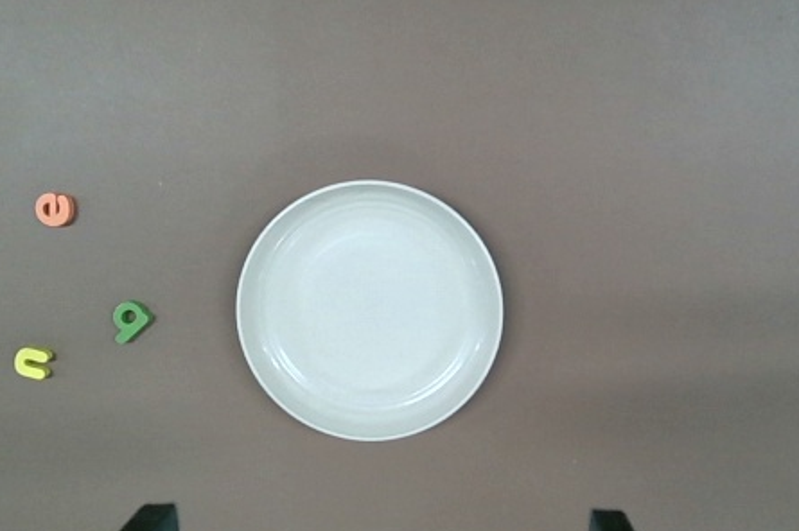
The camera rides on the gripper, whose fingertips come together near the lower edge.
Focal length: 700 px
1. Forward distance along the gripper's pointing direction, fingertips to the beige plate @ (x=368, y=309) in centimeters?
37.6 cm
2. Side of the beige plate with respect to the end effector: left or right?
left
